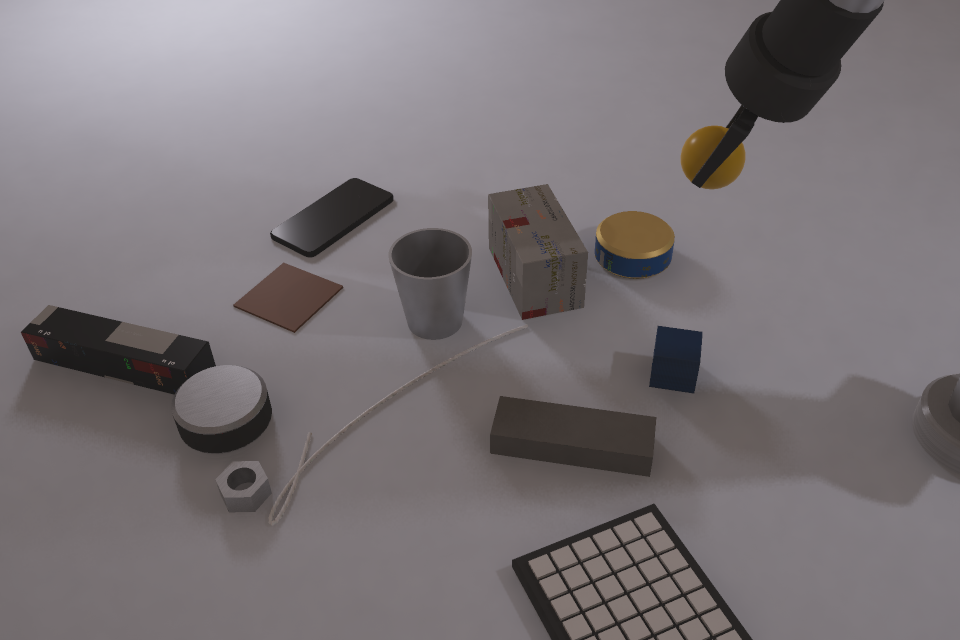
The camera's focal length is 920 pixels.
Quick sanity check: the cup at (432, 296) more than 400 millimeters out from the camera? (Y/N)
Y
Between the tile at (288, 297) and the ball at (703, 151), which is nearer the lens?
the ball
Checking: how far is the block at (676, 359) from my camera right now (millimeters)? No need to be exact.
843 millimeters
